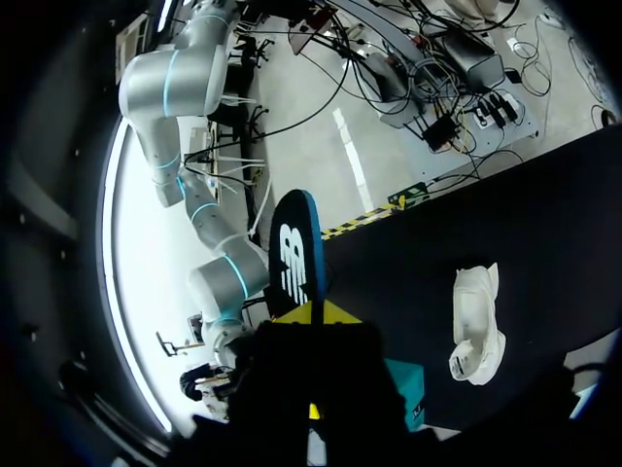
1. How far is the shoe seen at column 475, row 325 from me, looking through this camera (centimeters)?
24.4 cm
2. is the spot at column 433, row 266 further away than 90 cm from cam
no
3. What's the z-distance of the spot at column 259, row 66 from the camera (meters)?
3.075 m
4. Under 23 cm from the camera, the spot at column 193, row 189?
no
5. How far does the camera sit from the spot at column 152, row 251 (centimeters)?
219.0 cm
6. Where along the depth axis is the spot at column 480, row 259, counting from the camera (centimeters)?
29.9 cm
